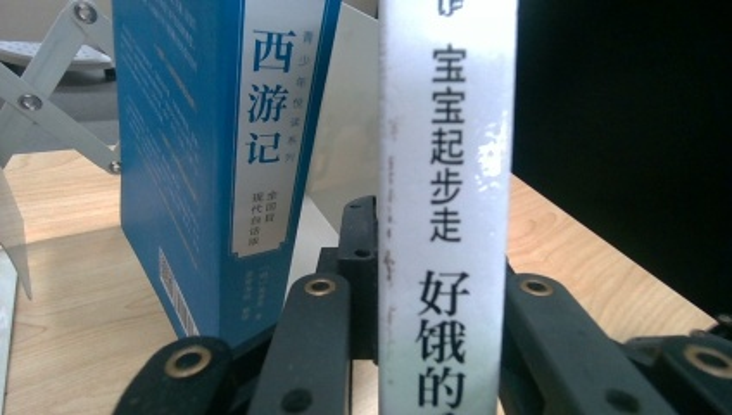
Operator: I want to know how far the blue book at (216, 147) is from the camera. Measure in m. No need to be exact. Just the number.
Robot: 0.10
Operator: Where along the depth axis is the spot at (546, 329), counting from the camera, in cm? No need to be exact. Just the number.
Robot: 6
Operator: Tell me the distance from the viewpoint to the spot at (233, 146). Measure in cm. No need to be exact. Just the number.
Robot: 10
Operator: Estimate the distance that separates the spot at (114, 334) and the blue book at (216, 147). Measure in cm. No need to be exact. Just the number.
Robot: 18
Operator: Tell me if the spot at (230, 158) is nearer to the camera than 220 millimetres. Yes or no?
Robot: Yes
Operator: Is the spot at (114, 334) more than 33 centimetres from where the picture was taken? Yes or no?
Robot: No
